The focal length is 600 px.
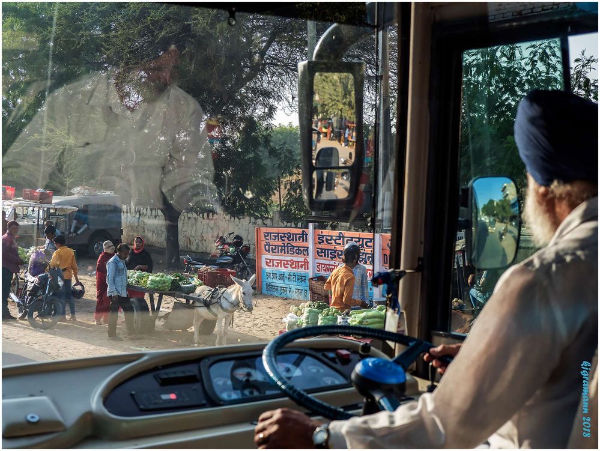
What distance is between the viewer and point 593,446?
3.14ft

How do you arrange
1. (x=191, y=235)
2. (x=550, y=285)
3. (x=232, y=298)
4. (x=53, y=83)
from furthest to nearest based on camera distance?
(x=191, y=235) > (x=53, y=83) > (x=232, y=298) > (x=550, y=285)

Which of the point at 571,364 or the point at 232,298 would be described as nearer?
the point at 571,364

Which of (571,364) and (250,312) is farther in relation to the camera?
(250,312)

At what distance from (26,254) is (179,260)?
2743 millimetres

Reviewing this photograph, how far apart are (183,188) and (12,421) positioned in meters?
10.3

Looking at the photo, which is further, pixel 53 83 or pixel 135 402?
pixel 53 83

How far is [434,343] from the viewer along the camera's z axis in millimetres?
1622

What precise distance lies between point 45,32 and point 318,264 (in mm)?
5797

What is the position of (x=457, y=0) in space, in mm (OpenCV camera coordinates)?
(378, -541, 1445)

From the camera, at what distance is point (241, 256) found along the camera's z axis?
35.2 ft

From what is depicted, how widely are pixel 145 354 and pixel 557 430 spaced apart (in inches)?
39.7

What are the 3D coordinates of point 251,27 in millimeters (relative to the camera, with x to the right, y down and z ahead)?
(-804, -3264, 9930)

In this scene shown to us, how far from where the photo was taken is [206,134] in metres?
10.8

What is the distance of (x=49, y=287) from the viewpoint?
9.01 metres

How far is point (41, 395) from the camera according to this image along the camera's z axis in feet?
4.49

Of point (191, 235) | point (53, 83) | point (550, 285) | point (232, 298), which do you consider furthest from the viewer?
point (191, 235)

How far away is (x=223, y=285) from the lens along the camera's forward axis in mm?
10148

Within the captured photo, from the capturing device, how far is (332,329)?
1.38 meters

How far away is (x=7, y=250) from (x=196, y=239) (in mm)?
4003

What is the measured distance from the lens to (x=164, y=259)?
37.8 ft

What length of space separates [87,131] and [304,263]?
4551 mm

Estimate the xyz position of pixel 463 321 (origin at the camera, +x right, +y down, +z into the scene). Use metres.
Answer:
(0.43, 0.25, 1.58)
